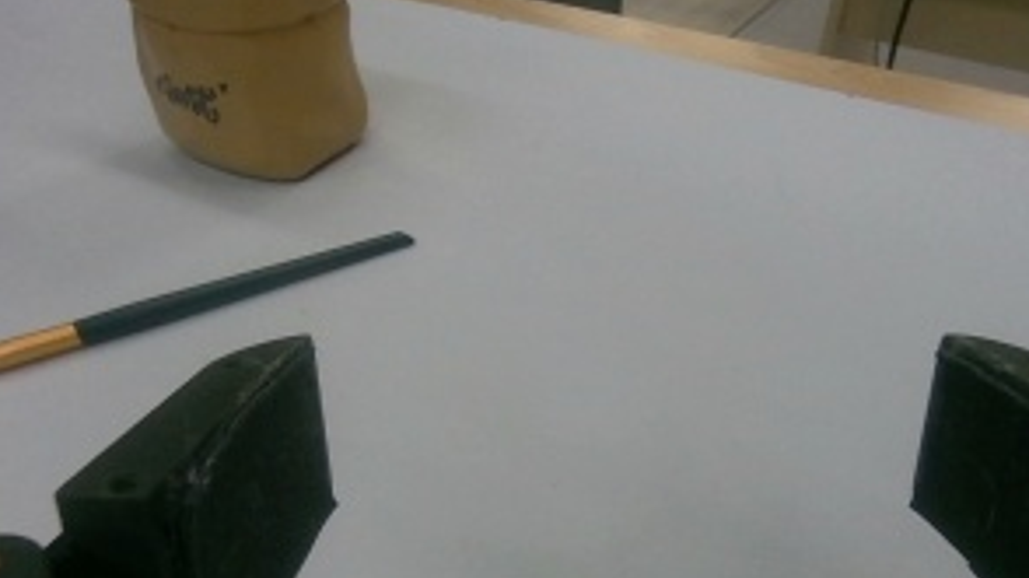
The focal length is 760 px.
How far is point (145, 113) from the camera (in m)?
0.34
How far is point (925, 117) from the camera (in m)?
0.36
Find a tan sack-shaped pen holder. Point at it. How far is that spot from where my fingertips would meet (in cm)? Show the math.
Where the fingertips would meet: at (629, 443), depth ≈ 11.2 cm
Tan sack-shaped pen holder: at (246, 71), depth ≈ 27.0 cm
Ahead = object depth - fingertip depth = 27.0 - 11.2 = 15.8 cm
Right of the fingertips ≈ -12.4 cm
Down from the fingertips ≈ -12.3 cm
Straight-line distance = √(ahead² + right² + down²) = √(15.8² + (-12.4)² + (-12.3)²) = 23.6 cm
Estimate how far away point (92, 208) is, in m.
0.29
